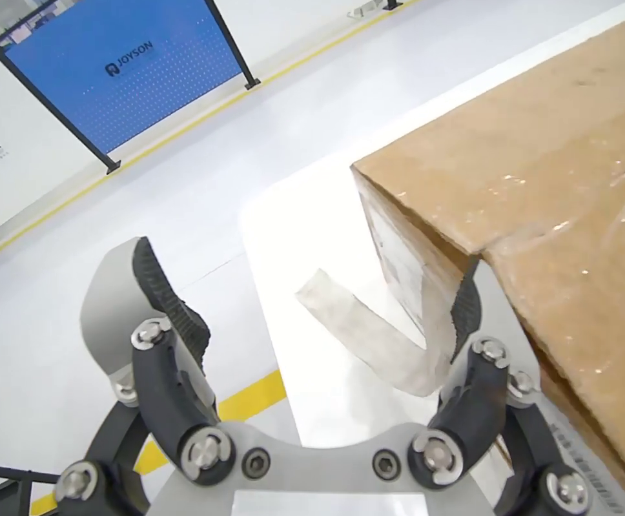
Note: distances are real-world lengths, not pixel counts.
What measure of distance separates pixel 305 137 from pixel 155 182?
3.604 feet

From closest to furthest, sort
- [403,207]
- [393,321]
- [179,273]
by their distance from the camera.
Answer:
[403,207], [393,321], [179,273]

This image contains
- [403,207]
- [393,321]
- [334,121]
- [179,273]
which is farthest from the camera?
[334,121]

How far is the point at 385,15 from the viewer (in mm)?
2444

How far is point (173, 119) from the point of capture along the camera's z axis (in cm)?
248.5

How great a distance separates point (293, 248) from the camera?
16.38 inches

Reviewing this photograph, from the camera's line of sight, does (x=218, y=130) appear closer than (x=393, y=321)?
No

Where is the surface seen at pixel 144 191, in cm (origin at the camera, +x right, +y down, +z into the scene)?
(-114.2, -45.1, 208.2)

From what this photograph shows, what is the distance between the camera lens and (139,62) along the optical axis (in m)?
2.15

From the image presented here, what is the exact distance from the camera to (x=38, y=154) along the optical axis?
90.21 inches

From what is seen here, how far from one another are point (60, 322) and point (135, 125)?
1.63 m

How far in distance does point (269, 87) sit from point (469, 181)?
260.8 centimetres

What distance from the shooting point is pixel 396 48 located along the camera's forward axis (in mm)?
2038

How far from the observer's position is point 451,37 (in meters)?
1.86

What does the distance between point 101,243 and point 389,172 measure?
7.161 ft

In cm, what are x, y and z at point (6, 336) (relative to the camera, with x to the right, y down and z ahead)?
(-171.2, 44.2, 166.8)

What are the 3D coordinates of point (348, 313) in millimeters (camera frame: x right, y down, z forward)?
(39, 59, 330)

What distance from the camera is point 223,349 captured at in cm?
116.4

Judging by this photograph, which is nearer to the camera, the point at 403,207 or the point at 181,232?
the point at 403,207

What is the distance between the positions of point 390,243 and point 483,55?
80.26 inches

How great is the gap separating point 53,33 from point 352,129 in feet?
6.87

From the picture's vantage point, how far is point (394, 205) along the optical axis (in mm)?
176
